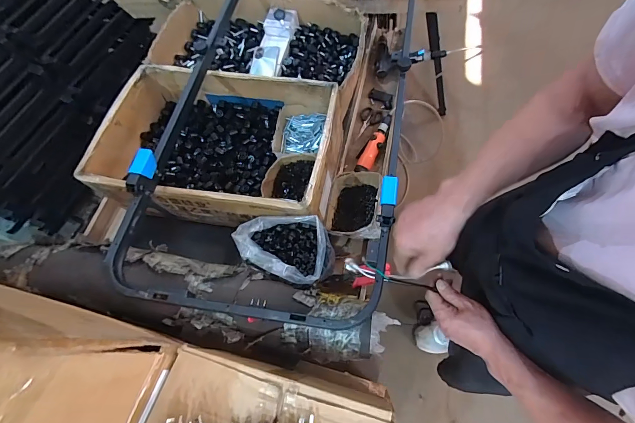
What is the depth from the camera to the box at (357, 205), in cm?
84.4
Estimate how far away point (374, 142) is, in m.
0.942
